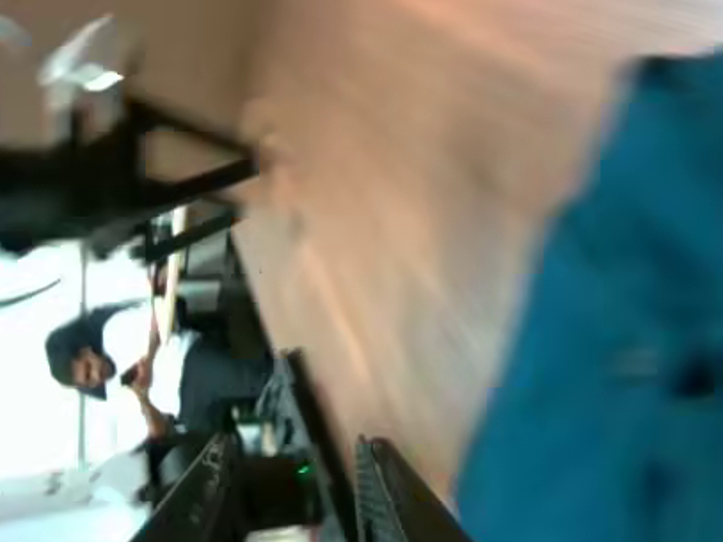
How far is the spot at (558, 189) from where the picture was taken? approximately 290 millimeters
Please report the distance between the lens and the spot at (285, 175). approximately 664 millimeters
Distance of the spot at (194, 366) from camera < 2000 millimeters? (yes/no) no
